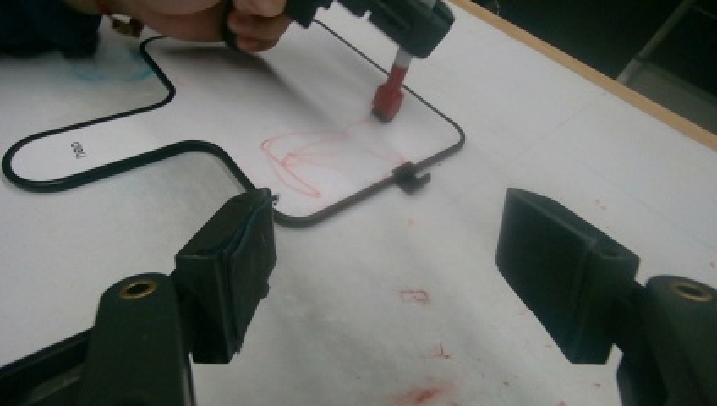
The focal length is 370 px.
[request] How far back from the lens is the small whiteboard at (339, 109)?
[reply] 26.0 cm
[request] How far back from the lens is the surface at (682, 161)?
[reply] 31.6 cm
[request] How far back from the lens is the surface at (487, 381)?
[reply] 15.7 cm
